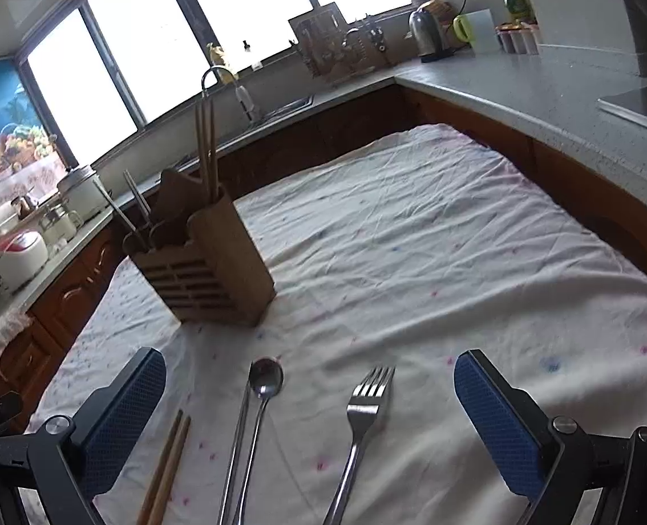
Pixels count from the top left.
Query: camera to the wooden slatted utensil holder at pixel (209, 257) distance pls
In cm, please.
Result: 33.6 cm
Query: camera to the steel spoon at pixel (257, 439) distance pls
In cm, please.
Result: 25.2 cm
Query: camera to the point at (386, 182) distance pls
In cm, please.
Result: 53.7 cm
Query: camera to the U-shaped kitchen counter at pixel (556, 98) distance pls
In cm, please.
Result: 41.9 cm
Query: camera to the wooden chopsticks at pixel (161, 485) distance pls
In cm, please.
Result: 23.2 cm
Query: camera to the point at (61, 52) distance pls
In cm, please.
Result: 160.1 cm
